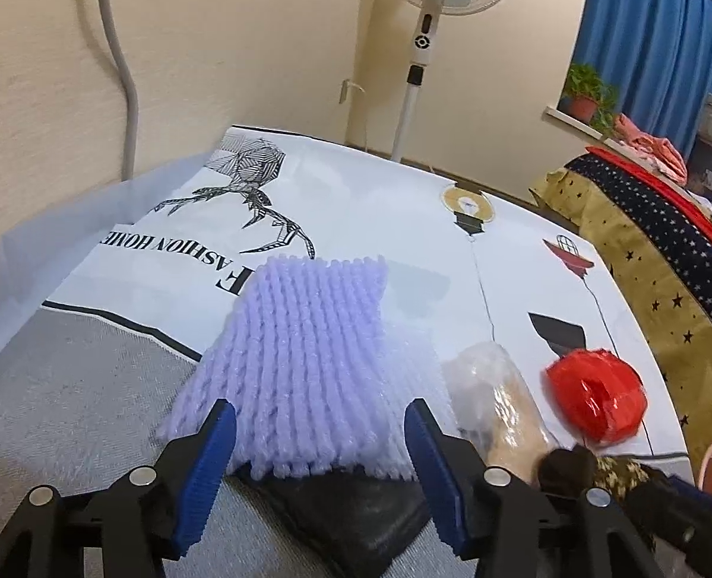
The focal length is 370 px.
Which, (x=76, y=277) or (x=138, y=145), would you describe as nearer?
(x=76, y=277)

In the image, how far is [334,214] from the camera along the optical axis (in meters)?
0.315

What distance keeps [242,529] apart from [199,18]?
1.231 ft

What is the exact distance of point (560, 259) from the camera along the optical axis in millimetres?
350

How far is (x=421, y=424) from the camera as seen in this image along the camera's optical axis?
0.101m

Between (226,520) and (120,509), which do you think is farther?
(226,520)

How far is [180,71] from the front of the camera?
0.254 meters

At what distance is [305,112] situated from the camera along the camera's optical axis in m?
0.717

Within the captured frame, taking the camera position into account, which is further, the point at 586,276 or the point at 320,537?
the point at 586,276

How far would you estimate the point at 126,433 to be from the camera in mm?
124

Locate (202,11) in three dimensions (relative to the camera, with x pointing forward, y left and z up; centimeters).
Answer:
(24.1, 13.0, 25.8)

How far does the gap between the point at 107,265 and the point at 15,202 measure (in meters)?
0.079

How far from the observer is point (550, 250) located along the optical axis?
0.357 meters

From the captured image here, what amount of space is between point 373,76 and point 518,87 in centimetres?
56.1

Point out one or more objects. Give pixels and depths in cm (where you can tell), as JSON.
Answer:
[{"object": "flat pouch", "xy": [358, 527], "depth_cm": 11.6}, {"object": "foam net", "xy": [298, 367]}, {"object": "clear bag", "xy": [489, 396]}]

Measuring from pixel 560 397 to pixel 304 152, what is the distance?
1.118 ft

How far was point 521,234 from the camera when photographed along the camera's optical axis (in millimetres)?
366

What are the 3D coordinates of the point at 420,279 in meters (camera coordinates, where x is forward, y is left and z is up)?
(0.266, -0.047, 0.007)
